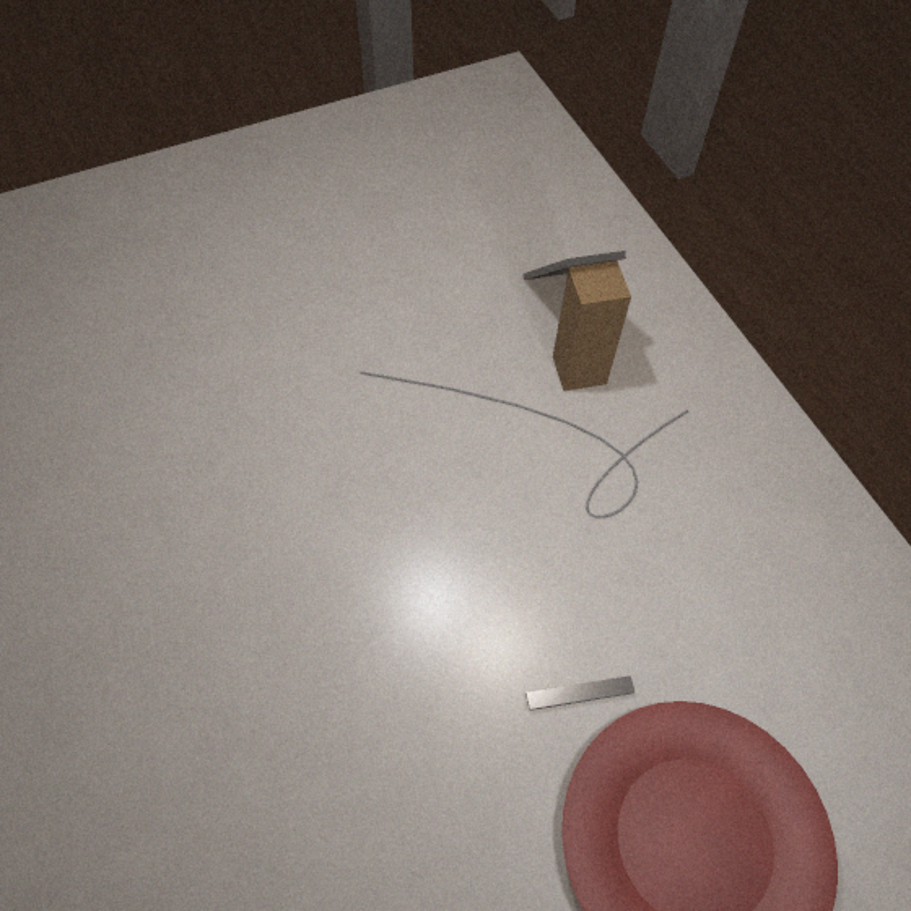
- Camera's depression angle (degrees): 59
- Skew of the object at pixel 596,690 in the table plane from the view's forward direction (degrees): 80
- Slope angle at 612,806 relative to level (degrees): 17
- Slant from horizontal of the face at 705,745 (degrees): 16
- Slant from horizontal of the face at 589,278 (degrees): 0
